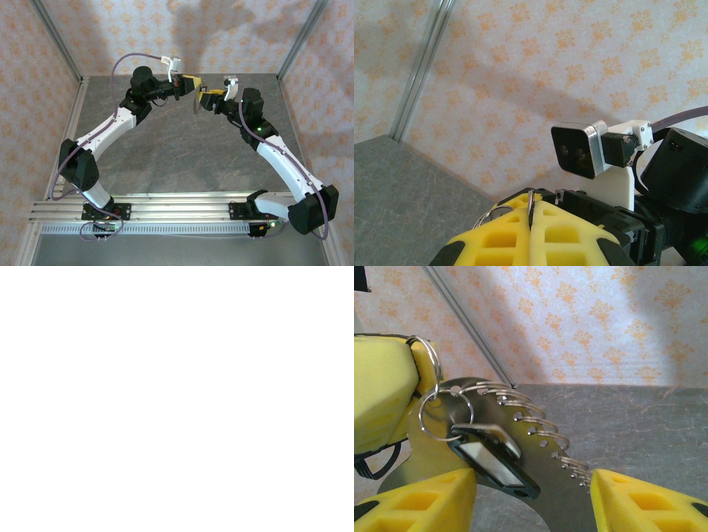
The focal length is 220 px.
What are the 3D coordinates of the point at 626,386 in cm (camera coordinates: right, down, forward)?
(25.9, -3.1, 60.4)

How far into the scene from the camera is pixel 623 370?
1.910ft

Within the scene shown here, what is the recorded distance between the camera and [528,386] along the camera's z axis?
2.823ft

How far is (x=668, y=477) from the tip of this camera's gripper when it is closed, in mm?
389

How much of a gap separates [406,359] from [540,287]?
21.53 inches

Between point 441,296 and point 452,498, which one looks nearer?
point 452,498

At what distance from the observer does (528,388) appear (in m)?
0.849

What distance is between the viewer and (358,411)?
0.239ft

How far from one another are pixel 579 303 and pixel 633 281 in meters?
0.130

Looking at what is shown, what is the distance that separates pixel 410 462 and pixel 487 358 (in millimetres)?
821

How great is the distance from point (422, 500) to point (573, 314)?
0.554m

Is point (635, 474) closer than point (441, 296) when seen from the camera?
Yes

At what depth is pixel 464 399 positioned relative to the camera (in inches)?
3.15

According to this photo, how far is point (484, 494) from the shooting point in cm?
54.8

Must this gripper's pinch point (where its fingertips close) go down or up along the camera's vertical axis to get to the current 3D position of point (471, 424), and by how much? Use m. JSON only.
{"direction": "up", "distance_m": 0.025}

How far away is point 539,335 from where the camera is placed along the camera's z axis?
667 millimetres

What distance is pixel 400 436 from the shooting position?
4.47 inches

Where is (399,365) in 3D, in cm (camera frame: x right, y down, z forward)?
(-4.6, -1.1, 7.4)

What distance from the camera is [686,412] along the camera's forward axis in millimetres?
455

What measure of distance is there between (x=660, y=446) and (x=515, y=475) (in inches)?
17.34

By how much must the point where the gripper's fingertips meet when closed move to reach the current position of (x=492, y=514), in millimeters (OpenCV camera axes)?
(-93, 234, 400)

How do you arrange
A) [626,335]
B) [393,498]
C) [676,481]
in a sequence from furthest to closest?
1. [626,335]
2. [676,481]
3. [393,498]

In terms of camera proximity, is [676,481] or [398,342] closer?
[398,342]

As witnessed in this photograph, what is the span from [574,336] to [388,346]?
0.569 m

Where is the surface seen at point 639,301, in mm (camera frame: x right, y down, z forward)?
(218, -197, 440)

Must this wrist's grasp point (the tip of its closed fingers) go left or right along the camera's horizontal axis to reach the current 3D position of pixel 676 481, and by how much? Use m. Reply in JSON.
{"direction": "right", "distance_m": 0.247}

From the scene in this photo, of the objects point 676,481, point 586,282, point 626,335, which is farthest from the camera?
point 626,335
